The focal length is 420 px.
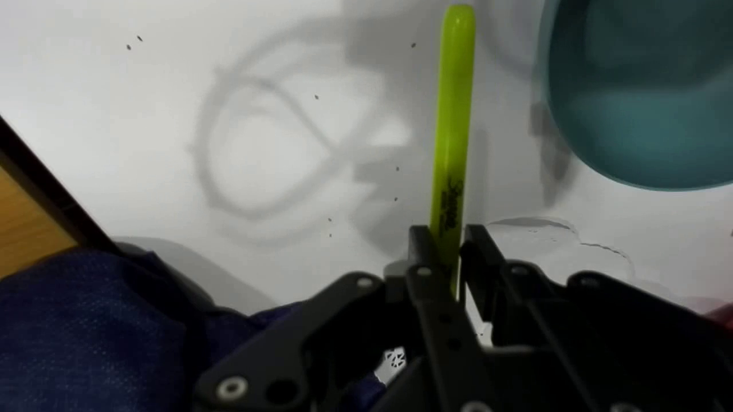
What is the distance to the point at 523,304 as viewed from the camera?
10.4 centimetres

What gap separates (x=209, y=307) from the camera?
38.4 cm

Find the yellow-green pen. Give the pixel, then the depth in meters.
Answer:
[455,115], 0.144 meters

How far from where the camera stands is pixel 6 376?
252 mm

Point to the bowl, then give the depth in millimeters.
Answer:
(636, 149), 252 millimeters

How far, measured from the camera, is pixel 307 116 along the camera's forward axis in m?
0.28

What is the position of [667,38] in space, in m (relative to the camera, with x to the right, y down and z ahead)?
(0.175, -0.100, 0.248)

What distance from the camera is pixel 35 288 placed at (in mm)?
296

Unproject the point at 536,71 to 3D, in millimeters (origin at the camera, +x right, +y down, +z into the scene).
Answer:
(104, -85, 260)

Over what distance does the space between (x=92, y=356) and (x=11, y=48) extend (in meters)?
0.20

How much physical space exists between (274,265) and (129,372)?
12.4 centimetres

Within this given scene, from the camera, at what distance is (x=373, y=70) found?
26.2cm

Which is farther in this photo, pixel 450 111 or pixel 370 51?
pixel 370 51

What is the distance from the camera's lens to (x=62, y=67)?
0.27 metres

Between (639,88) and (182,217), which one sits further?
(182,217)

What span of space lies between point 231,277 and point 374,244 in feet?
0.43

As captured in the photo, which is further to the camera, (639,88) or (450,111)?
(639,88)

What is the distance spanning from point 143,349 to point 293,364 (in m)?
0.25

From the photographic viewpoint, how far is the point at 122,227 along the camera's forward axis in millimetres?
339

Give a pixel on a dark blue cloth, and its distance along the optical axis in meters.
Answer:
[97,337], 0.277 meters
